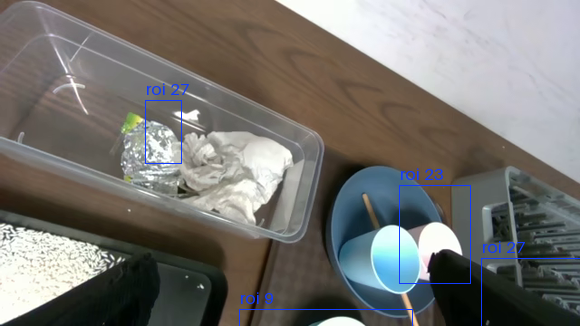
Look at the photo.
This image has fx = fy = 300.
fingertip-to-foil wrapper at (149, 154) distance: 0.278 m
